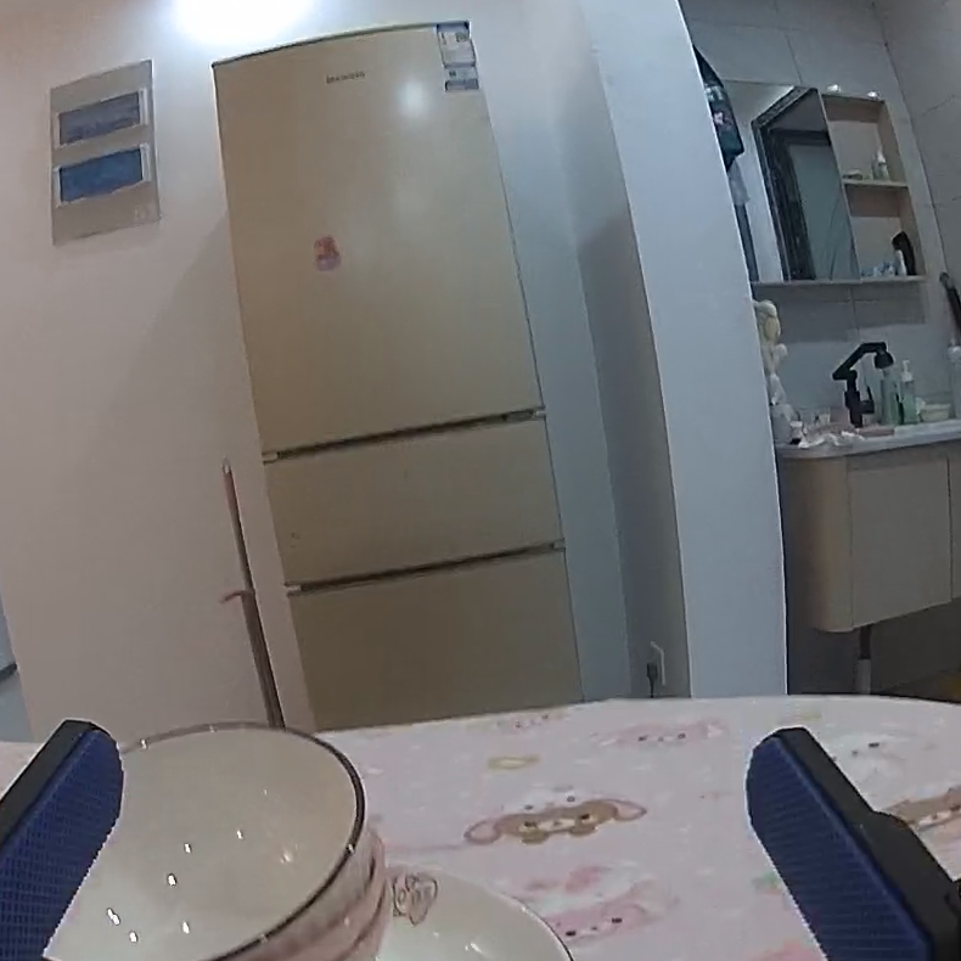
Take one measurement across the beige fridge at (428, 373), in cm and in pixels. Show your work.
Real size ≈ 51.4 cm
Edges: (255, 400), (531, 357)
Size in the image = √((531 - 255)² + (400 - 357)²) = 279 px
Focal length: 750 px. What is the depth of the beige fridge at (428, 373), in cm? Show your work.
Distance = focal length × real size / size in the image = 750 × 51.4 / 279 = 138.2 cm
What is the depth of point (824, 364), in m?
1.885
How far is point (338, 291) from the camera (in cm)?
132.4
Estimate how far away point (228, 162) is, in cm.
129.4
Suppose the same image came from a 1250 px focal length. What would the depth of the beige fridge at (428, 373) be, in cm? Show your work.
Distance = focal length × real size / size in the image = 1250 × 51.4 / 279 = 230.3 cm
